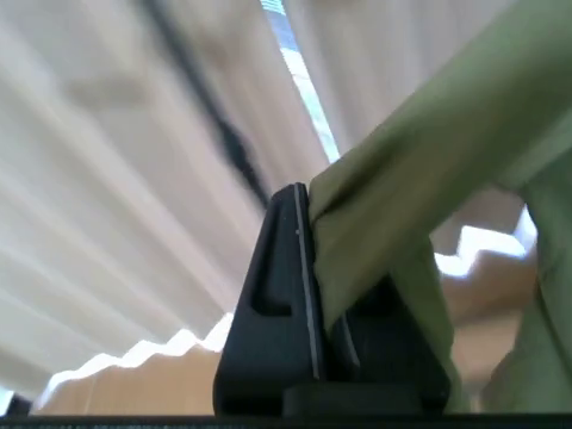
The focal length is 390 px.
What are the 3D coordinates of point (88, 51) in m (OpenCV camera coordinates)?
(-0.301, -0.249, 0.580)

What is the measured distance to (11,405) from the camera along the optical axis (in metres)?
1.342

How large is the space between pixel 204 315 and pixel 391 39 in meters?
0.871

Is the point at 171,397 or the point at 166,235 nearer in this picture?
the point at 166,235

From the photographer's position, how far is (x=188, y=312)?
111.5 cm

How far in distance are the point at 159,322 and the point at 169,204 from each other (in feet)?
1.577

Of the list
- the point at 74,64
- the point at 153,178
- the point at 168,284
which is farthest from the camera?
the point at 168,284

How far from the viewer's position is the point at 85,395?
4.324 feet

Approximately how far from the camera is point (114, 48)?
1.916 ft

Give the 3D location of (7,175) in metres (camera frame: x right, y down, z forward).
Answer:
(-0.536, -0.075, 0.728)

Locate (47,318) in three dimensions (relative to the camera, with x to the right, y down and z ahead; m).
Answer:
(-0.664, 0.290, 1.052)

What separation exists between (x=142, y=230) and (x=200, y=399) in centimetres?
61.9

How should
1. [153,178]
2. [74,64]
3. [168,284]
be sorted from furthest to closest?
[168,284] → [153,178] → [74,64]

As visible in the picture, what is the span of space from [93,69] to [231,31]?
0.742ft

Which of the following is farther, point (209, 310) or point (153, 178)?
point (209, 310)

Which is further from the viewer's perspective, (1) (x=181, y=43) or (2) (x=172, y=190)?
(2) (x=172, y=190)

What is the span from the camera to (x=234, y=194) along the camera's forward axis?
818mm

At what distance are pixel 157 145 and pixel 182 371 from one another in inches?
32.99

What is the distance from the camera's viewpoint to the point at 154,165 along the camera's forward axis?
73.9 centimetres

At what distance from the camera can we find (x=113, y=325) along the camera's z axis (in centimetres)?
111.5

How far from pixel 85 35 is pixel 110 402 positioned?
1.177 meters

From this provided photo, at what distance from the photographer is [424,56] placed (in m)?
0.657

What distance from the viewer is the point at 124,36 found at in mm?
578
